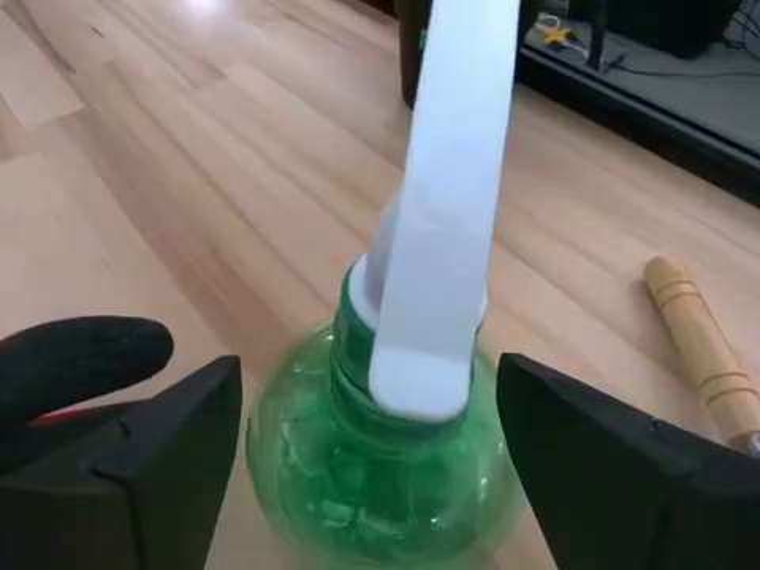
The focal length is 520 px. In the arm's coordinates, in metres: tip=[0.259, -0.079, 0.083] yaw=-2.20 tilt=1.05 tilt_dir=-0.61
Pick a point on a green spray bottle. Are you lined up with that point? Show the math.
Green spray bottle: pixel (377, 452)
Spot straight below the gripper: (374, 376)
Offset right in the image: about 0.001 m
Offset up in the image: about -0.005 m
Image right, in the arm's axes = (cos(yaw), sin(yaw)) = (cos(-2.20), sin(-2.20)) = (-0.589, -0.808)
Image up, in the arm's axes = (-sin(yaw), cos(yaw)) = (0.808, -0.589)
Move = offset right * image right + offset up * image up = 0.001 * (-0.589, -0.808) + (-0.005) * (0.808, -0.589) = (-0.005, 0.002) m
New position = tip + move = (0.259, -0.079) + (-0.005, 0.002) = (0.254, -0.077) m
Length of the move = sqrt((-0.005)^2 + 0.002^2) = 0.005 m
Lined up (within 0.02 m)? 0.005 < 0.02, so yes
